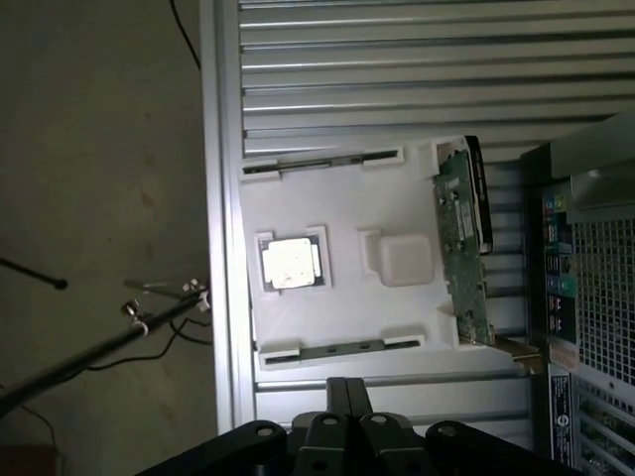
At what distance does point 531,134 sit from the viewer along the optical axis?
36.7 cm

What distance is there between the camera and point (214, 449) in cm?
9.1

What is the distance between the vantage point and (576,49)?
367 mm

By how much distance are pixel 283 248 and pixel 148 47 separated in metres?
1.218

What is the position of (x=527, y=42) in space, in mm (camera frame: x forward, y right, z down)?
(368, 200, -191)

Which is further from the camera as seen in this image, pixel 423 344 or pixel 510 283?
pixel 510 283

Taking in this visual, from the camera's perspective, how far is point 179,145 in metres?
1.240

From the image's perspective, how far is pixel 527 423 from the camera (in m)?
0.366

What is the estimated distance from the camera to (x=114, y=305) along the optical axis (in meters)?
1.248

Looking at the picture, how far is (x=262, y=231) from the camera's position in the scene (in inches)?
14.23

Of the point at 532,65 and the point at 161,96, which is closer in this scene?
the point at 532,65

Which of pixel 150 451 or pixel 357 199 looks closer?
pixel 357 199

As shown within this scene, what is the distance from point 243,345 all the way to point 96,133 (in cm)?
118.5

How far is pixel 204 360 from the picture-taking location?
1244 millimetres

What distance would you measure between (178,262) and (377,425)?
122.5 centimetres

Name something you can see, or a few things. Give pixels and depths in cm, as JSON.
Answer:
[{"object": "ram", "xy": [342, 349], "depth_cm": 34.9}, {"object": "larger green circuit card", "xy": [461, 248], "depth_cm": 30.8}, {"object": "square silver processor chip", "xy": [288, 263], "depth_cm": 34.8}, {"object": "white moulded plastic tray", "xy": [378, 197], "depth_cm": 36.1}]

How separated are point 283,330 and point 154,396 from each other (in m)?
1.104

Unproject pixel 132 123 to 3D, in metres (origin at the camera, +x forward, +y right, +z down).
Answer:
(1.251, -0.594, -0.384)
